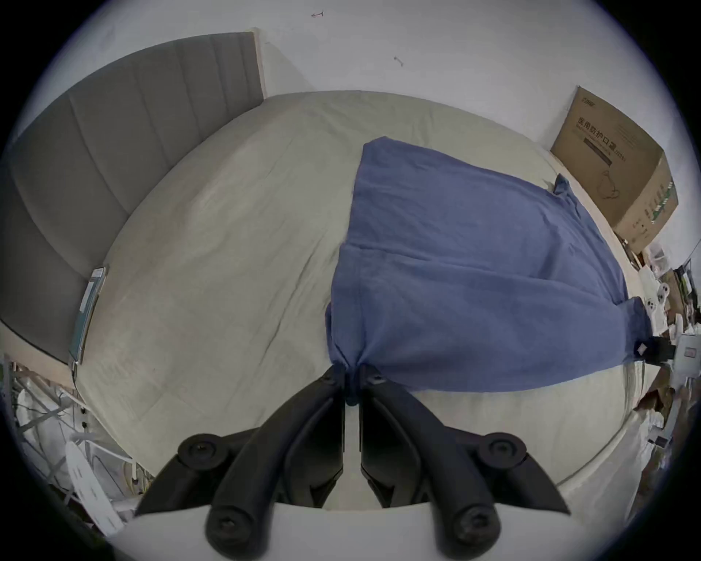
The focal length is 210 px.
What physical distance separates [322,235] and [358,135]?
277 millimetres

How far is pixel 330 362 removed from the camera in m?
0.149

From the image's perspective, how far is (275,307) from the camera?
16.9 centimetres

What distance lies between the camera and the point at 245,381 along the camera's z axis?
138 mm

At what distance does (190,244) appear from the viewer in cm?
20.5

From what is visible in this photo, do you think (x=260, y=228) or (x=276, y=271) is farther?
(x=260, y=228)

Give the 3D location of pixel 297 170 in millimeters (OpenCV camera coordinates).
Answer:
(-79, -163, 272)

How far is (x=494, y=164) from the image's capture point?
0.332m

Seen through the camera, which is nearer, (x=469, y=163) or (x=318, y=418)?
(x=318, y=418)

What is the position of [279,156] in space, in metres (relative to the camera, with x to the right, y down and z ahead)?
(-0.120, -0.212, 0.298)

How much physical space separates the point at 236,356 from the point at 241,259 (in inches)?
3.84

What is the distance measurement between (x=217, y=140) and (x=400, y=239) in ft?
1.748

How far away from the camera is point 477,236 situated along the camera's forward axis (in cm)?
21.6

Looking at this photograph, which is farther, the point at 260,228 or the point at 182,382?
the point at 260,228

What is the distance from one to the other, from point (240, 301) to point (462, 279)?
0.691 feet

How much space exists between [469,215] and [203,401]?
0.351m

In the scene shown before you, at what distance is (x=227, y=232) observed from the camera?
0.212 meters

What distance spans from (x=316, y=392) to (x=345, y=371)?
2.5 centimetres

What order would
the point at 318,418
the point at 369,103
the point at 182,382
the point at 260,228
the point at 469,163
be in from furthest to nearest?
the point at 369,103, the point at 469,163, the point at 260,228, the point at 182,382, the point at 318,418

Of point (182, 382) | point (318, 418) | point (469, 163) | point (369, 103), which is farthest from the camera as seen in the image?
point (369, 103)

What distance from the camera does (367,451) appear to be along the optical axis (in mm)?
79

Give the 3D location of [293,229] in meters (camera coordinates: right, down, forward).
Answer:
(-0.061, -0.056, 0.213)

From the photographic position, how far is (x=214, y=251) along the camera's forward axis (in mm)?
198
